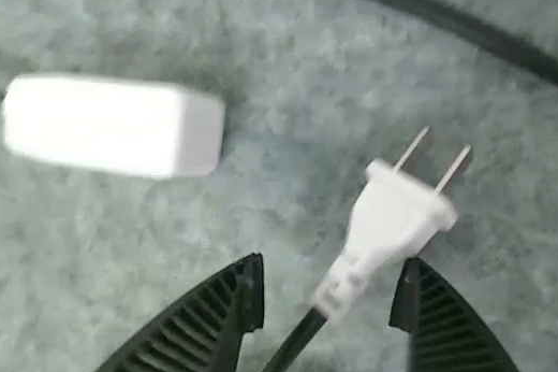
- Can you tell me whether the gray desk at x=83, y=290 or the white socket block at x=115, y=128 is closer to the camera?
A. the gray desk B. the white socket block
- B
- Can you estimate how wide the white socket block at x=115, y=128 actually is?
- 2.2 cm
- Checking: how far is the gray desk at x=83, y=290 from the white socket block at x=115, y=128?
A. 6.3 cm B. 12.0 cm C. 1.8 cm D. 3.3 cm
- A
